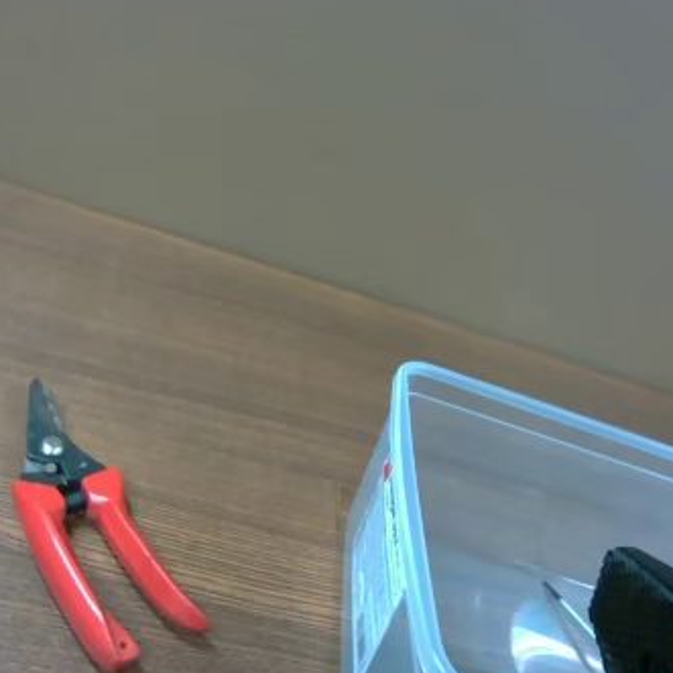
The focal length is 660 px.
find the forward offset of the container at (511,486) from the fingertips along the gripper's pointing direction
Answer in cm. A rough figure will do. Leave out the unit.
21

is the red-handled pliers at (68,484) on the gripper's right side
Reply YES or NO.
NO

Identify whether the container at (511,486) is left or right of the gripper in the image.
right

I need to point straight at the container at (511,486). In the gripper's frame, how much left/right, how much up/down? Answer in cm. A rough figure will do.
right 12; down 15

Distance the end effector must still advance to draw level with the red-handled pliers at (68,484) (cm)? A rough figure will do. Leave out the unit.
18

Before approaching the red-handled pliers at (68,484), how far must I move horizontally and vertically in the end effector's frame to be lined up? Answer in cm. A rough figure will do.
left 10; down 12

